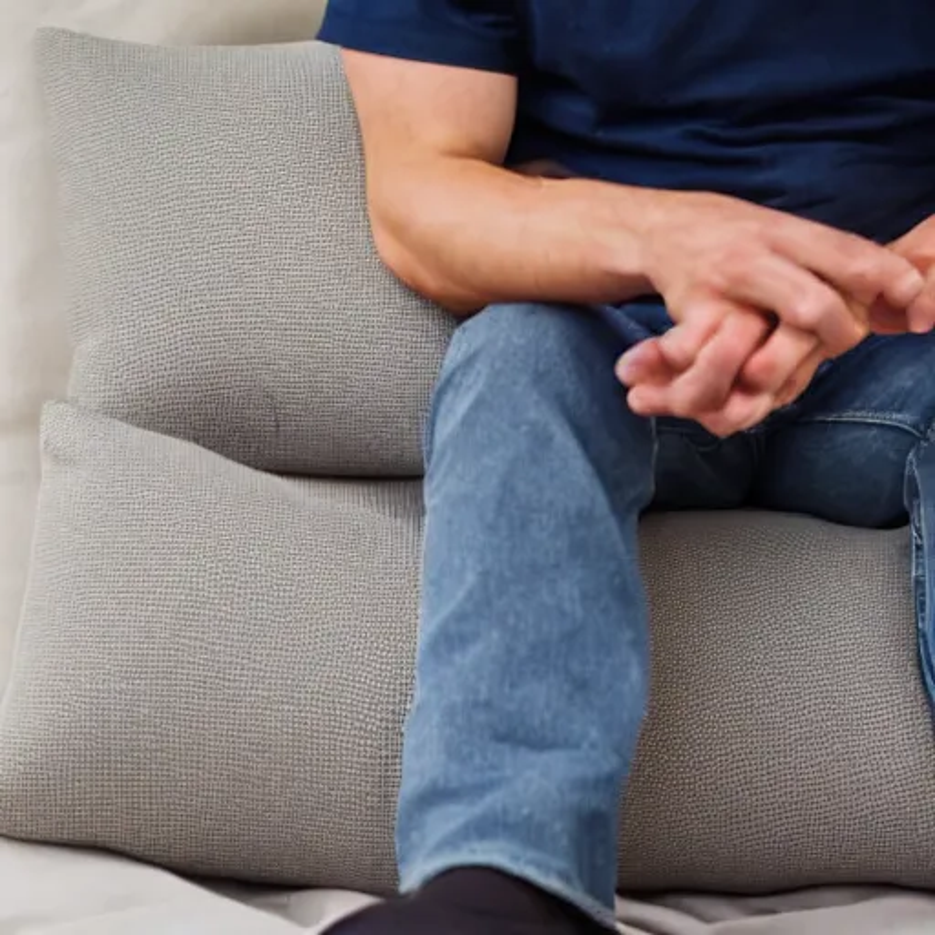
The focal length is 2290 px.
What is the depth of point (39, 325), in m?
2.164
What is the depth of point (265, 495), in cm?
195.0
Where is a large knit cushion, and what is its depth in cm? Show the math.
Location: (232, 256)
Edges: (105, 41), (364, 475)
Apparent size = √((364 - 105)² + (475 - 41)²) = 505 px
Actual size ≈ 45.0 cm
Depth = focal length · actual size / apparent size = 2290 · 45.0 / 505 = 204.1 cm
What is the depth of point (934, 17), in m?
1.965
